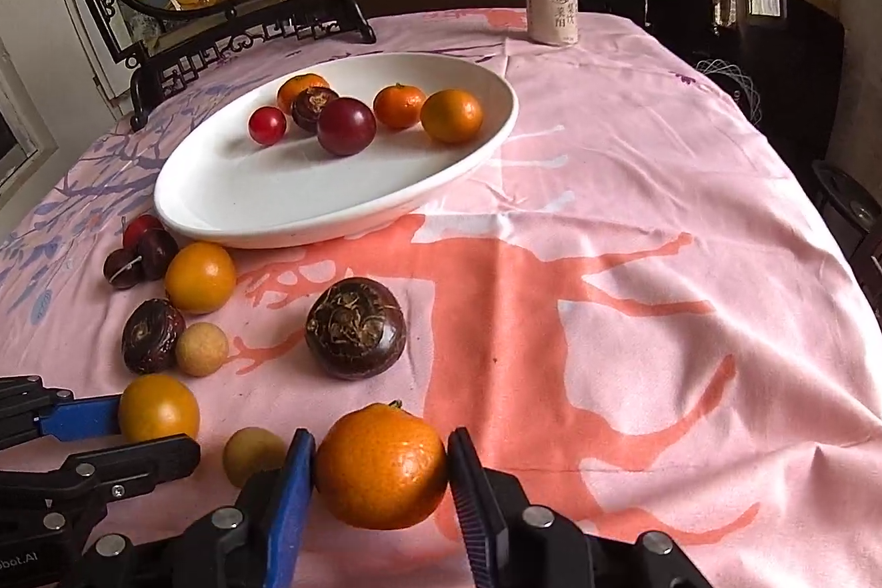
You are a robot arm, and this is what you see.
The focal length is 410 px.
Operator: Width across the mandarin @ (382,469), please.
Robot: Approx. 3.6 cm
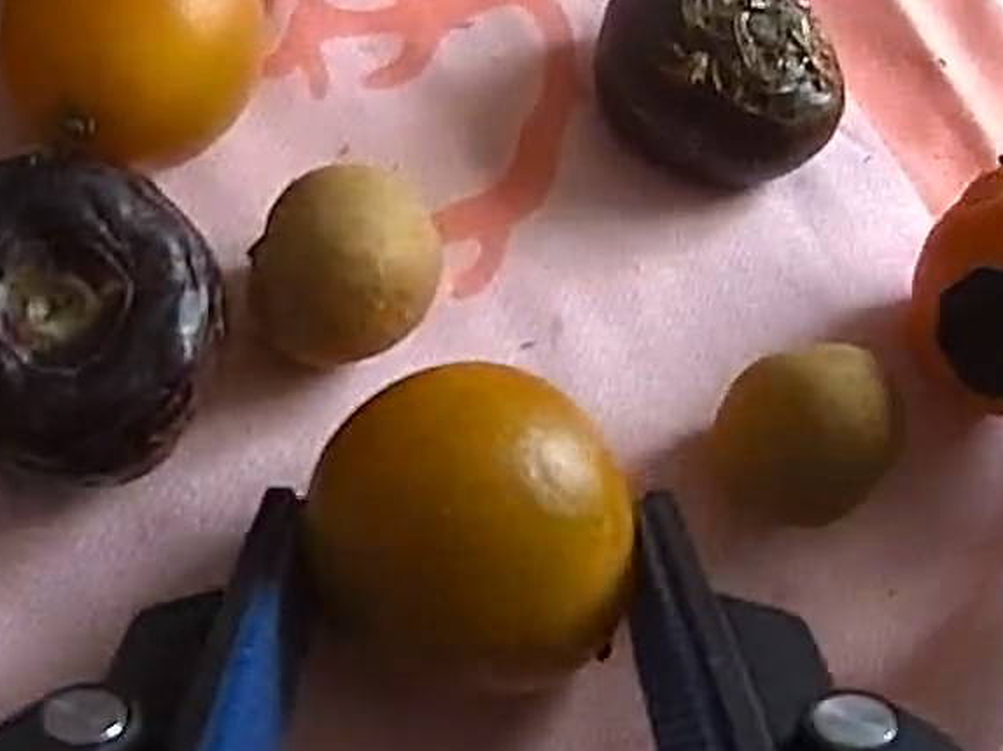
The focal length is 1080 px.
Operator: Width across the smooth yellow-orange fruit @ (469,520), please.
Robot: Approx. 3.4 cm
